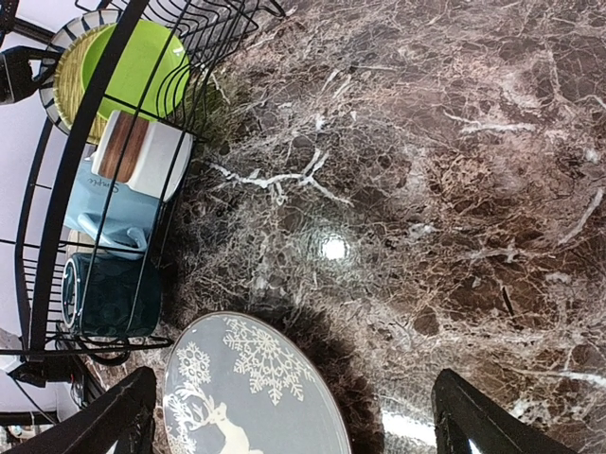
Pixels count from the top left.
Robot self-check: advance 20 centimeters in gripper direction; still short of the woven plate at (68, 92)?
Yep
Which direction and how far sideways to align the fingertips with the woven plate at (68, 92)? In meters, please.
Estimate: 0.298 meters to the left.
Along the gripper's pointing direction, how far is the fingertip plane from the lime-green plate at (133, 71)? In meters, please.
The lime-green plate at (133, 71) is 0.352 meters ahead.
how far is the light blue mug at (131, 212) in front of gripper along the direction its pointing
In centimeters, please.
22.2 centimeters or so.
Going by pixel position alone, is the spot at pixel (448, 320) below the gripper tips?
Nope.
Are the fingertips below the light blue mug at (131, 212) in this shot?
Yep.
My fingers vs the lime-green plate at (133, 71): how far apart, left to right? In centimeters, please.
Maybe 21.4 centimeters to the left.
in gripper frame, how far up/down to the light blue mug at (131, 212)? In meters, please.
It's 0.031 meters down in the gripper's frame.
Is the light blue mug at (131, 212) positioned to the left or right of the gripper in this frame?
The answer is left.
